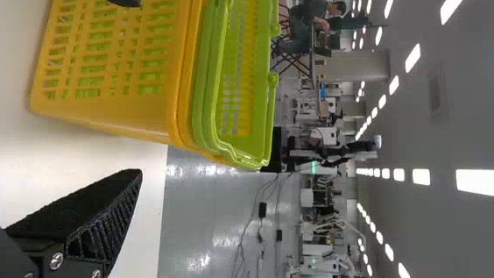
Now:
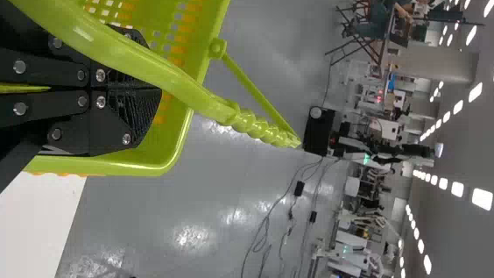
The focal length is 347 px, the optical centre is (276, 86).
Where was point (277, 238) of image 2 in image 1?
[252, 264]
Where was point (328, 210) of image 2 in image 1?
[291, 226]
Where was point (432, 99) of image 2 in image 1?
[358, 99]
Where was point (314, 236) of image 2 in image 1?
[284, 254]
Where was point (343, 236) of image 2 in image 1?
[309, 248]
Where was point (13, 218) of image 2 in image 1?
[134, 237]
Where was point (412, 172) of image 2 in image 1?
[356, 171]
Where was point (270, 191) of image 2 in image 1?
[238, 218]
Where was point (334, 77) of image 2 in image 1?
hidden
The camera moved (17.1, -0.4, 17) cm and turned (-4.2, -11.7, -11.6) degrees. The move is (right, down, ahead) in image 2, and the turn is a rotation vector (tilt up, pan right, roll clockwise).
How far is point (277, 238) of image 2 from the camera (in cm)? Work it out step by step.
Same point in image 1: (252, 264)
Lens distortion: small
Without the rotation = (252, 264) rotated by (4.2, 11.7, 11.6) degrees = (291, 232)
Disparity in x = 291 − 277 = 14 px
Pixels from centre = 291 − 276 = 15 px
Depth = (focal length × move right − pixels from centre × move ahead) / disparity = (347 × 17.1 − 15 × 17) / 14 = (5933.7 − 255) / 14 = 5678.7 / 14 = 405.6 cm
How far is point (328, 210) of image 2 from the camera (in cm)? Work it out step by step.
Same point in image 1: (291, 226)
Lens distortion: small
Without the rotation = (291, 226) rotated by (4.2, 11.7, 11.6) degrees = (336, 207)
Disparity in x = 336 − 328 = 8 px, too small to triangulate
Depth ≈ 728.3 cm
